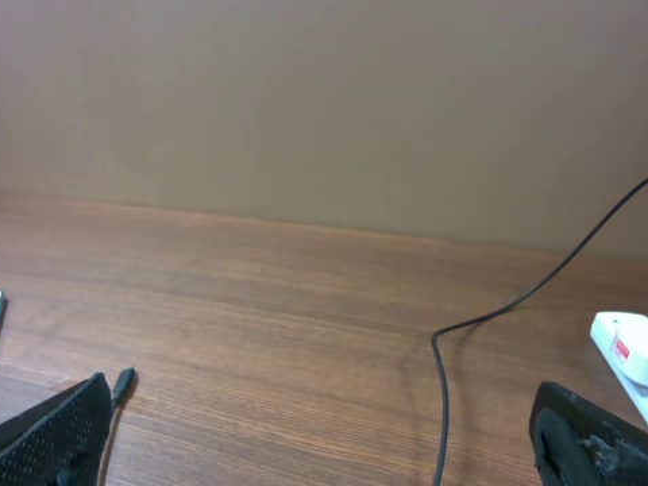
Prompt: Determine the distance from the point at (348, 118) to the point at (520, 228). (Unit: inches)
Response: 10.8 in.

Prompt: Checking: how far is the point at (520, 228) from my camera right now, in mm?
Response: 588 mm.

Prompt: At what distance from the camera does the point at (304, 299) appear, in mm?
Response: 475 mm.

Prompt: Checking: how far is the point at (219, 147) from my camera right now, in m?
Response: 0.652 m.

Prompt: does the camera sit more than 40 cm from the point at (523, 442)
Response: No.

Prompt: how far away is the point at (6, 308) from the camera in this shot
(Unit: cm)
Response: 45.7 cm.

